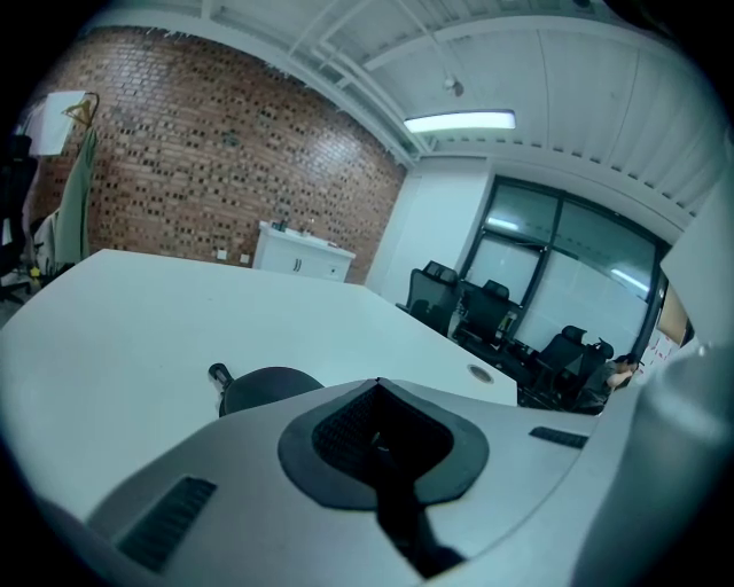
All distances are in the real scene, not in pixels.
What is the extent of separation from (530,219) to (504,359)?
1798 millimetres

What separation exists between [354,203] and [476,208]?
162.5cm

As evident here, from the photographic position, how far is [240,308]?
9.30 inches

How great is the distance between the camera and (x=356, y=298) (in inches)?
20.01

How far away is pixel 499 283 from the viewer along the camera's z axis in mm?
1850

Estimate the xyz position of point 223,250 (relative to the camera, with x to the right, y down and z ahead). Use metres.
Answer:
(-1.551, -0.445, 1.420)

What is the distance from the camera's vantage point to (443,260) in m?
2.193

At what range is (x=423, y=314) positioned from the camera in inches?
59.79

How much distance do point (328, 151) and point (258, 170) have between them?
83.9 centimetres

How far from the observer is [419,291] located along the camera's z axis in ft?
5.122

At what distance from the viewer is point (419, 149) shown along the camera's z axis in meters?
2.110

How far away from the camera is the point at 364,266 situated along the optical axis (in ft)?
9.496

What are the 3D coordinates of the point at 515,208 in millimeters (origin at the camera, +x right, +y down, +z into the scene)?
(1895, -1160, 1821)

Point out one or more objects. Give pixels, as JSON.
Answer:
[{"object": "case", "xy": [270, 388]}]

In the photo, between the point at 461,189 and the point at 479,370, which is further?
the point at 461,189

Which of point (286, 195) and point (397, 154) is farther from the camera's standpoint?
point (397, 154)

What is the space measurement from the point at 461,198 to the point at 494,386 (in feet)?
8.065

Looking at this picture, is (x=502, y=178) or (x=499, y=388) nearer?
(x=499, y=388)
